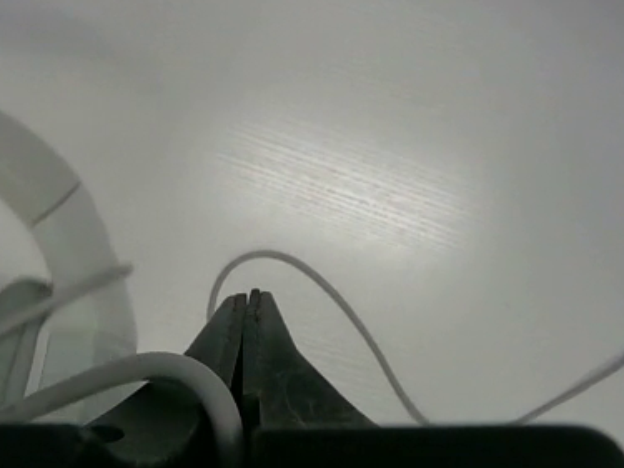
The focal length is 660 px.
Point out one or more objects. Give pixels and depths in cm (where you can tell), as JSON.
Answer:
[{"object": "thin grey cord", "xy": [163, 363]}, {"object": "headphones", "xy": [54, 225], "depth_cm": 21.4}]

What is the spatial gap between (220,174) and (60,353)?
242 millimetres

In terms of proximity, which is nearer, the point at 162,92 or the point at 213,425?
the point at 213,425

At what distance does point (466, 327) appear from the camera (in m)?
0.471

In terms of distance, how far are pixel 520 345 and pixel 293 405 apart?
0.424 meters

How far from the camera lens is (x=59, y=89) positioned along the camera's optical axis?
1.437ft

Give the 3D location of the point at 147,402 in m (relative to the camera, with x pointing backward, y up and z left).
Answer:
(-0.084, -0.022, 0.021)

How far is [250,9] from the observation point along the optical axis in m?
0.469

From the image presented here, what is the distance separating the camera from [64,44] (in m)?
0.442

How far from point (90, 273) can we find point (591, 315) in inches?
15.16

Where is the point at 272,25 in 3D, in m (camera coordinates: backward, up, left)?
(-0.471, 0.150, 0.029)

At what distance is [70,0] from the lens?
44.6cm

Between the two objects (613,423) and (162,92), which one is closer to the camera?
(162,92)

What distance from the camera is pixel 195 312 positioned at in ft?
1.439

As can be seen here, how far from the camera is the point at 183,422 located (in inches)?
3.03

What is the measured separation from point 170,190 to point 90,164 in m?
0.057

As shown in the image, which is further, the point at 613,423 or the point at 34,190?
the point at 613,423

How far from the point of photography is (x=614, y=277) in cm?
49.6
